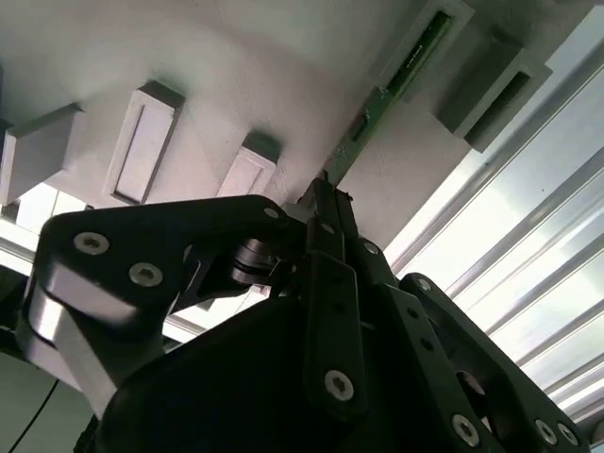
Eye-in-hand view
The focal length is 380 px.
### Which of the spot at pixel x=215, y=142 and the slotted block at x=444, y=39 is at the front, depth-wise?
The slotted block at x=444, y=39.

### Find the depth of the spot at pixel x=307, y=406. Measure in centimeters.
6cm.

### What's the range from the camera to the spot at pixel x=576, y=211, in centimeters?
19cm.

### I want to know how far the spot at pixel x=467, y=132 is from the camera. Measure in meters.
0.14m.

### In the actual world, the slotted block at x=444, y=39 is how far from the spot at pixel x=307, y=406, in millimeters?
121mm.

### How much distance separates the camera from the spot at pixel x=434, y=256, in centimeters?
21cm.

